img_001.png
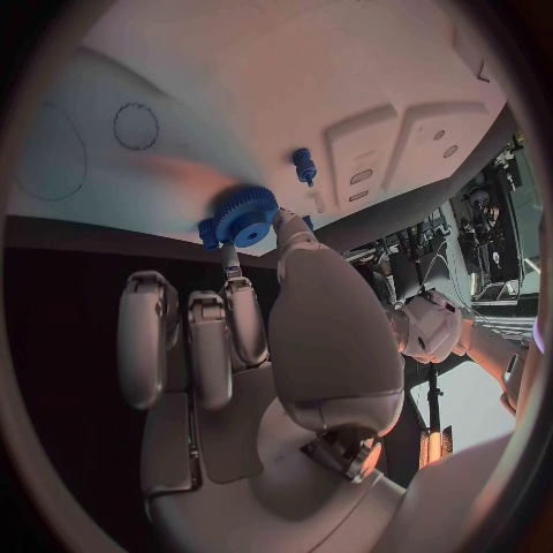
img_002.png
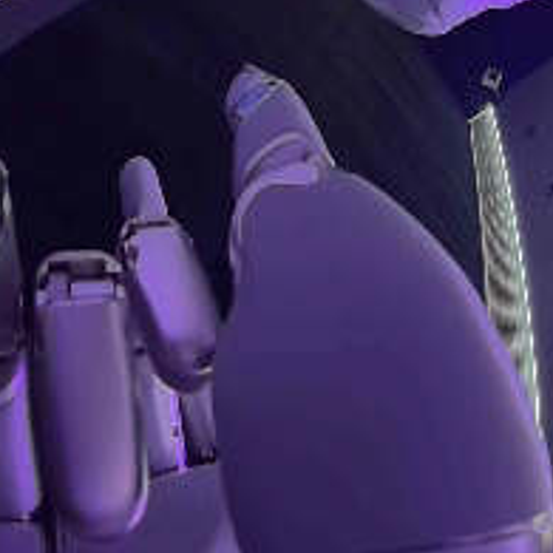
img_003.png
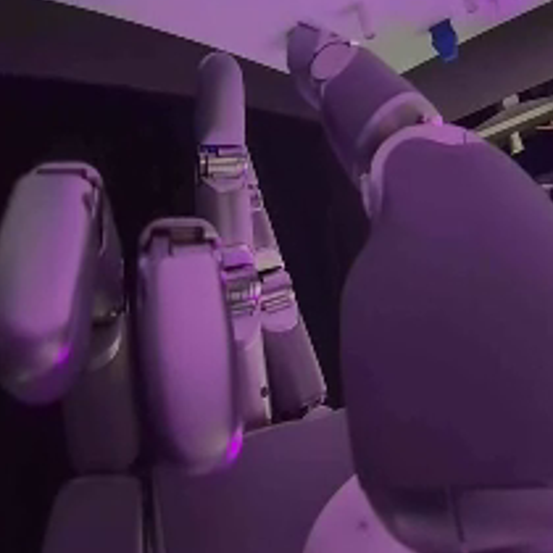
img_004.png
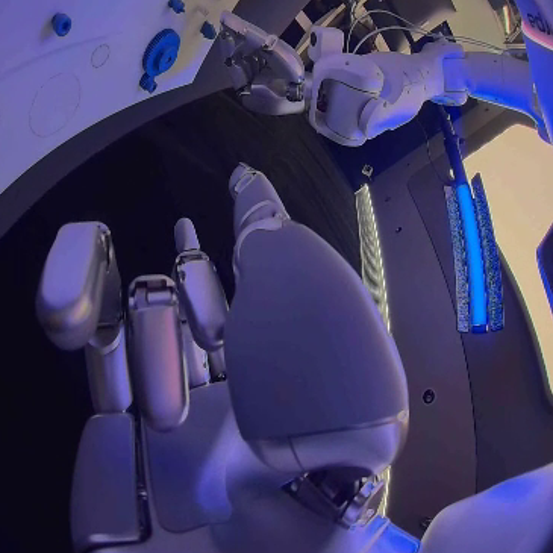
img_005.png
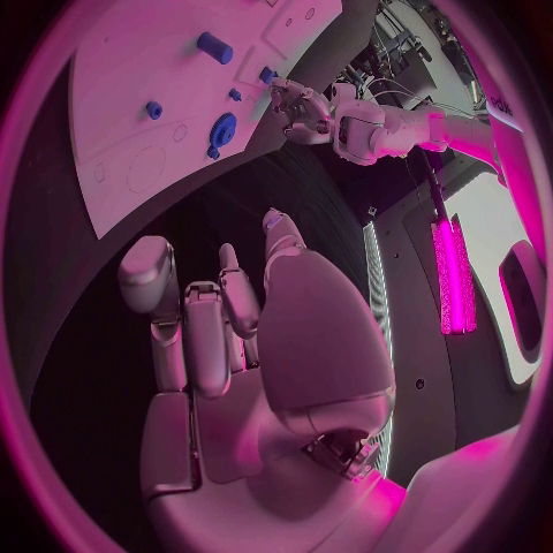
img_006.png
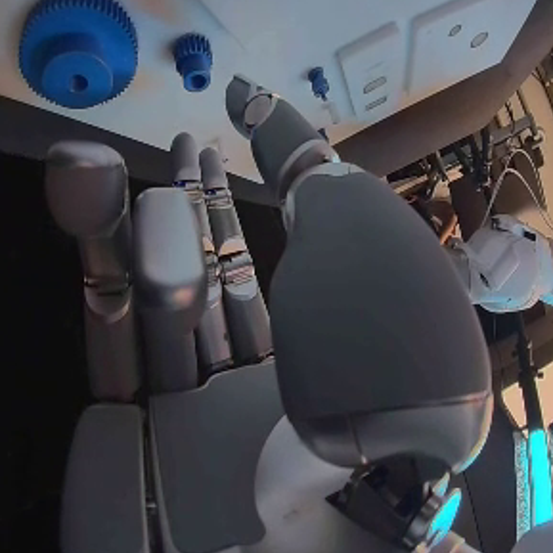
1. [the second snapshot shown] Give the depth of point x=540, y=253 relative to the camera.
~63.5 inches
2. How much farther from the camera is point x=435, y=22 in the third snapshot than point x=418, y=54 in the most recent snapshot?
2.3 inches
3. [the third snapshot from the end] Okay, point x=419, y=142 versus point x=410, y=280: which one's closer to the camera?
point x=410, y=280
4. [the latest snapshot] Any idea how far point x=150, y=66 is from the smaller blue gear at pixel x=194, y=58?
~1.2 inches
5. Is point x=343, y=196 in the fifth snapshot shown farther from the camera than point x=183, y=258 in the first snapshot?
yes
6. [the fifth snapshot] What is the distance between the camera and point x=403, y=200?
~79.4 inches
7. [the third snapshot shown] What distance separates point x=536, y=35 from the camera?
~11.0 inches
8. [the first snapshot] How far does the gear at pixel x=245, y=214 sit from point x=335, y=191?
~3.8 inches
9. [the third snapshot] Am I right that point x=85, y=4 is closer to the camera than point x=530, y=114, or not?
yes
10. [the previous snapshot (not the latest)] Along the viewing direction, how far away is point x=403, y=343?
~42.0 inches
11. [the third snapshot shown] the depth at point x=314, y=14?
~7.3 inches
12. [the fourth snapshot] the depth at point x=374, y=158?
~99.8 inches
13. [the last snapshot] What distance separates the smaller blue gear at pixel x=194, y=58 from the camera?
~4.3 inches
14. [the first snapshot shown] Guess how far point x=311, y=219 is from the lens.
~8.2 inches
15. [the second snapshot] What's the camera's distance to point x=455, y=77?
~100.4 inches
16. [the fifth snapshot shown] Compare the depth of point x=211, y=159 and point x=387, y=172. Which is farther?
point x=387, y=172
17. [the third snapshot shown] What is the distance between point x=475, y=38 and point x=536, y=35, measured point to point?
~3.8 inches
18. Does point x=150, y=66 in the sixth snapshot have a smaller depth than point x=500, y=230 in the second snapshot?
yes
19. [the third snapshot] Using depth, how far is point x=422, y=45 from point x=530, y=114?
~58.2 inches
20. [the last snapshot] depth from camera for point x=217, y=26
~4.3 inches
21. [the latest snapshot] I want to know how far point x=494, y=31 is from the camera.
~5.7 inches
